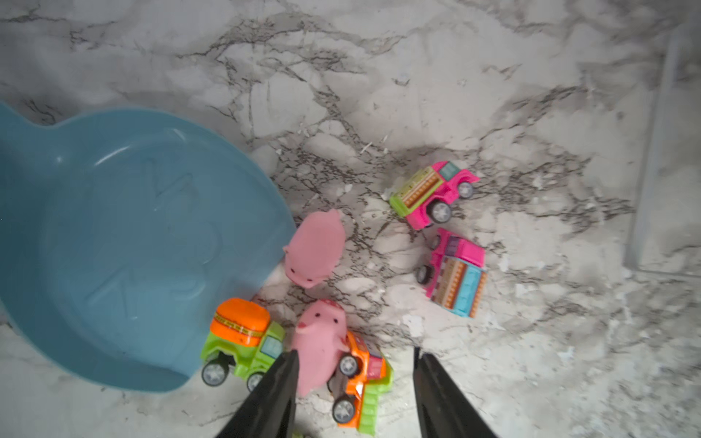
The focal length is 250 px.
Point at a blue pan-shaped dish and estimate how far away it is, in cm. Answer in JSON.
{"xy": [114, 247], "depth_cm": 14.8}
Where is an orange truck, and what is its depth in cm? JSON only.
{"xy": [360, 382], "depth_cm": 14.3}
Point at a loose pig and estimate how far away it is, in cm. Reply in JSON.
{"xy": [314, 249], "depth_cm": 14.7}
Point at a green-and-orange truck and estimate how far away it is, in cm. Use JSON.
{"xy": [243, 342], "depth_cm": 13.5}
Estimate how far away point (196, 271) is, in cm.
15.5
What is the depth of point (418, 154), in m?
0.182
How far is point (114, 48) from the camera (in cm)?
15.8
